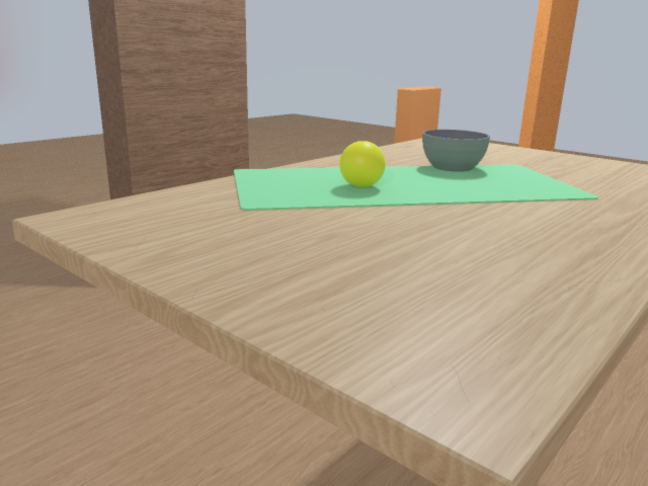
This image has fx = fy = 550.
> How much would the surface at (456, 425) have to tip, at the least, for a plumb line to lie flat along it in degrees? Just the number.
90
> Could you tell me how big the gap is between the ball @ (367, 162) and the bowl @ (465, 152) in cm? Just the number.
14.0
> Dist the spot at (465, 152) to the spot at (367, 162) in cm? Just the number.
21.5
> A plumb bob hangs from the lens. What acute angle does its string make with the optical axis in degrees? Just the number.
70
